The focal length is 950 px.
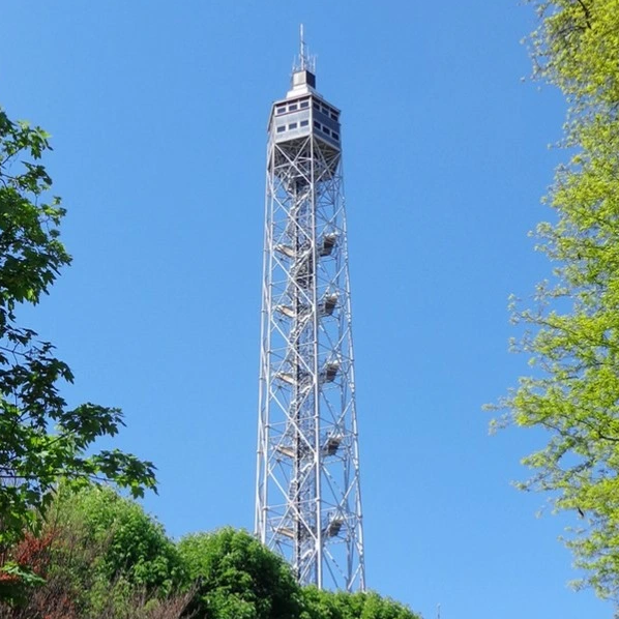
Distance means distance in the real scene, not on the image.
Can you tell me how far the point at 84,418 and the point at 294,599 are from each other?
20.0 m

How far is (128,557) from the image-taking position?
933 inches

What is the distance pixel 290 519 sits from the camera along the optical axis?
4361cm

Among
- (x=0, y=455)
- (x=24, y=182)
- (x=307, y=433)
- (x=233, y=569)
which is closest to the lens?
(x=0, y=455)

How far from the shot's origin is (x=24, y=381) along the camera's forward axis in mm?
9236

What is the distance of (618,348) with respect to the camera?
11.5 metres

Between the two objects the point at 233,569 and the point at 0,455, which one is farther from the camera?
the point at 233,569

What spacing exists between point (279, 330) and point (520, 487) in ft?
113

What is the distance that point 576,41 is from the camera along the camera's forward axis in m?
11.9

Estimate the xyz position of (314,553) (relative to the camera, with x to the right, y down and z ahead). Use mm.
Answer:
(205, 10845, 42440)

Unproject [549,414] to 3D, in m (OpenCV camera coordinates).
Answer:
(3.00, 1.31, 11.99)

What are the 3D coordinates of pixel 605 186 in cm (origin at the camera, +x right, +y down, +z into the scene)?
(355, -147, 1151)

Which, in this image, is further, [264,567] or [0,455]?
[264,567]

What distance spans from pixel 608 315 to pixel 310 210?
120 ft

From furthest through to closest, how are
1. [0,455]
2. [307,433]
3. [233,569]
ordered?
[307,433] > [233,569] > [0,455]

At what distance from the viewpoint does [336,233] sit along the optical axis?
47648mm

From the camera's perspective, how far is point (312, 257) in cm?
4750

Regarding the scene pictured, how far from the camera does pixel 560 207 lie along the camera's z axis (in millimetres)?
12807

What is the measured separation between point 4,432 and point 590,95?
309 inches

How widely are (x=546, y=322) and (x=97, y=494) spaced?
1537 centimetres

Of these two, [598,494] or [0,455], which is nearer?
[0,455]

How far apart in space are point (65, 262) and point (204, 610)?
1698 cm

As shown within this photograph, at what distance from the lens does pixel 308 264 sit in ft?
157
